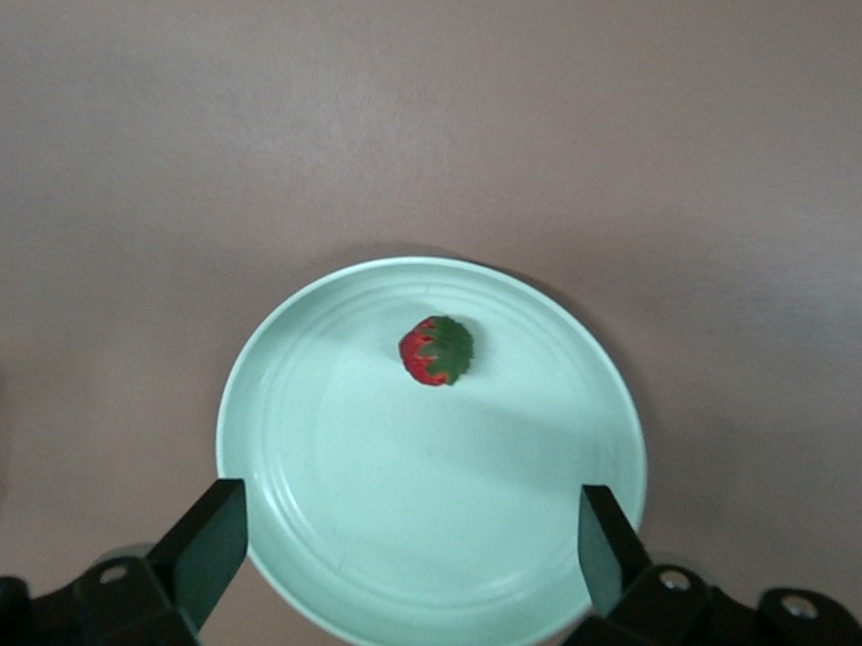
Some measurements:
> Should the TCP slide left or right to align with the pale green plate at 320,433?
Aligning the TCP with the pale green plate at 320,433 requires a shift to the left.
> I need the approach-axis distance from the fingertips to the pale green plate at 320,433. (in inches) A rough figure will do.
The approach-axis offset between the TCP and the pale green plate at 320,433 is 5 in.
